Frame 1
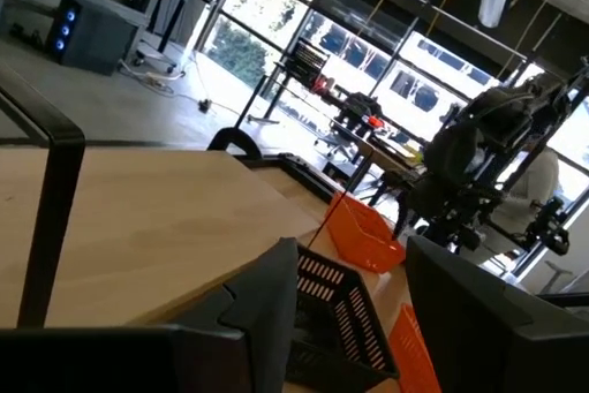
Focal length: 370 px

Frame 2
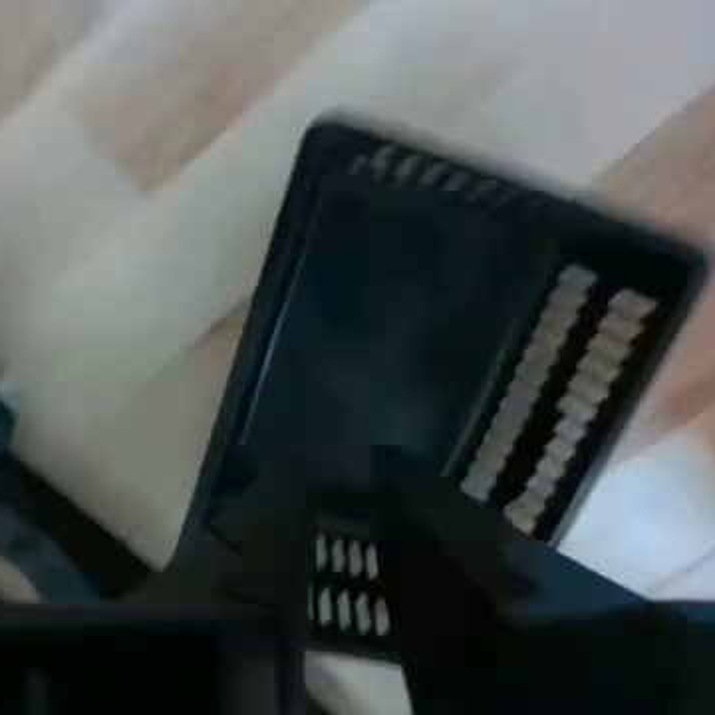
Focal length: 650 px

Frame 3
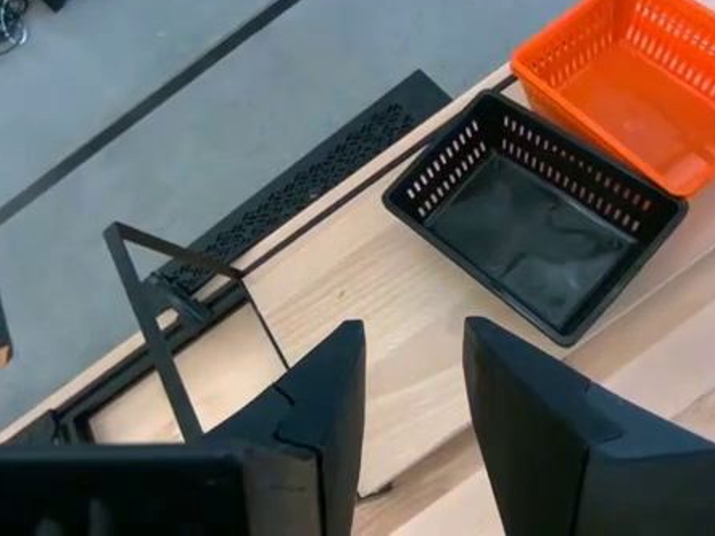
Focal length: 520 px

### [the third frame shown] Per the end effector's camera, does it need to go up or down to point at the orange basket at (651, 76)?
Up.

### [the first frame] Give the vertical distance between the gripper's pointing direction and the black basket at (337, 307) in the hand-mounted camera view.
22.6 centimeters down.

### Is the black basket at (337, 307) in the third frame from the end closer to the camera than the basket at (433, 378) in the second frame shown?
Nope.

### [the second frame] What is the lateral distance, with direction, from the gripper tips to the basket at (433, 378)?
4.5 centimeters right.

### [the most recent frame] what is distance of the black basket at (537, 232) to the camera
38.4 centimeters.

